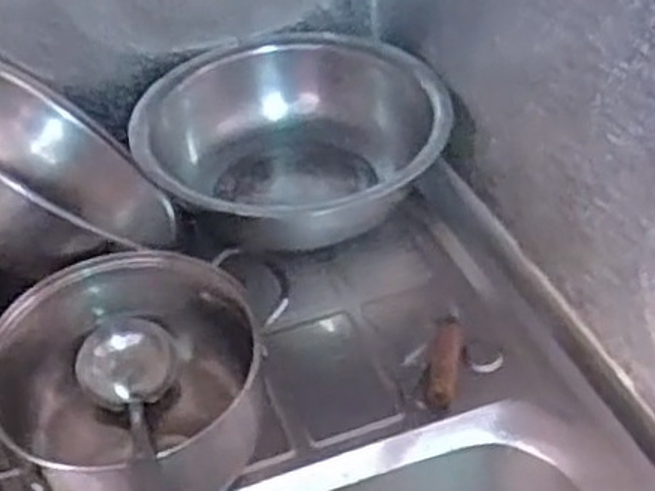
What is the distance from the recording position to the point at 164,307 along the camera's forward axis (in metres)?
0.85

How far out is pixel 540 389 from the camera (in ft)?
2.86

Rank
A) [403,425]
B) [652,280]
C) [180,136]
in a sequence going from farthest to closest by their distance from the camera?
[180,136] → [403,425] → [652,280]

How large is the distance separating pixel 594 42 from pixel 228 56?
493 mm

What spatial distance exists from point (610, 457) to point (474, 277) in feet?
0.83

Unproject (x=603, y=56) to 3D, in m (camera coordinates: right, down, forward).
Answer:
(0.213, -0.147, 0.729)

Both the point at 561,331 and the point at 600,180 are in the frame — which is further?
the point at 561,331

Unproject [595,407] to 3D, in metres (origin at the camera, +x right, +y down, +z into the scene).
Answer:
(0.237, 0.144, 0.835)

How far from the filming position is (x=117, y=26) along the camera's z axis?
3.563ft

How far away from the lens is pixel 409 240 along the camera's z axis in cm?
101.8

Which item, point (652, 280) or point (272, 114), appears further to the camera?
point (272, 114)

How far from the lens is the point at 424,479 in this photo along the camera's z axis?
879 mm

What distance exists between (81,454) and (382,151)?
1.535 ft

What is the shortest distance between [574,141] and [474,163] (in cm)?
22.5

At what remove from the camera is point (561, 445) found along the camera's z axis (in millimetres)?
824

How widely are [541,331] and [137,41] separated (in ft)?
1.87

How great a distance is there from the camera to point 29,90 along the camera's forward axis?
3.305 ft

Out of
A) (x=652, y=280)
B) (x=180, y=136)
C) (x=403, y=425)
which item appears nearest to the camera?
(x=652, y=280)

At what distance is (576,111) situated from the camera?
793 mm

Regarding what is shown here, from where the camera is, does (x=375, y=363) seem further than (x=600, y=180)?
Yes

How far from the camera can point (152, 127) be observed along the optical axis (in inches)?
39.57

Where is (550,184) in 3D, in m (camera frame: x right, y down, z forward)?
(0.207, -0.056, 0.875)

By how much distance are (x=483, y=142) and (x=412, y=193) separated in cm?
9.4
